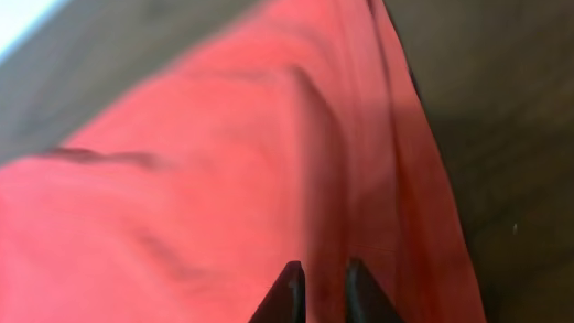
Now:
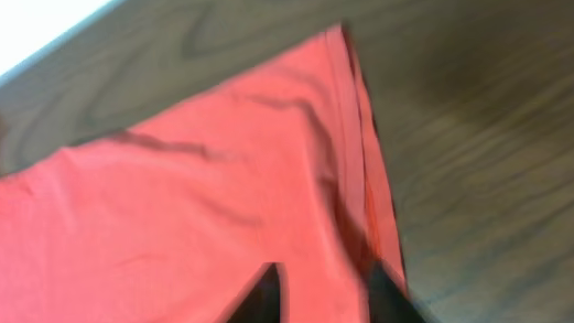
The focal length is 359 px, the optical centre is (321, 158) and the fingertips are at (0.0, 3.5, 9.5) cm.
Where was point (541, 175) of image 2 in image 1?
out of view
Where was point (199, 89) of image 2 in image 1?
[154, 69]
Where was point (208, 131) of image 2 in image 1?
[160, 133]
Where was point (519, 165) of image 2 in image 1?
out of view
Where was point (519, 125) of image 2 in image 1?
out of view
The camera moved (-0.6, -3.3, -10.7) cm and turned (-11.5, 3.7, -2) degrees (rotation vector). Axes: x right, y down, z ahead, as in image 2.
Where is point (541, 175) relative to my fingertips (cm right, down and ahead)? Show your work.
Match in image 1: out of view, so can't triangulate
Estimated depth ~ 19.4 cm
Right of the camera = (x - centre x) * depth / focal length = (541 - 321) * 19.4 / 359 = 11.9 cm
Down from the camera = (y - centre y) * depth / focal length = (175 - 158) * 19.4 / 359 = 0.9 cm
From the fingertips = (right, down, depth) - fingertips = (11.9, 0.9, 19.4) - (0.0, 3.5, 9.5) = (11.9, -2.6, 9.9) cm
Is that point where the fingertips would close? no
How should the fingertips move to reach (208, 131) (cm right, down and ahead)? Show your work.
Match in image 1: (160, 133)
Lens distortion: small
Without the rotation = (160, 133) rotated by (11.5, -3.7, 2) degrees = (127, 50)
Shift in x = 127 - 208 = -81 px
Pixels from centre = 127 - 321 = -194 px
Depth = (focal length * move right - pixels from centre * move ahead) / shift = (359 * (-0.6) - (-194) * (-10.7)) / (-81) = (-215.4 - 2075.8) / (-81) = -2291.2 / (-81) = 28.3 cm
Right of the camera = (x - centre x) * depth / focal length = (208 - 321) * 28.3 / 359 = -8.9 cm
Down from the camera = (y - centre y) * depth / focal length = (131 - 158) * 28.3 / 359 = -2.1 cm
From the fingertips = (right, down, depth) - fingertips = (-8.9, -2.1, 28.3) - (0.0, 3.5, 9.5) = (-8.9, -5.6, 18.8) cm
Is that point where the fingertips would close? no
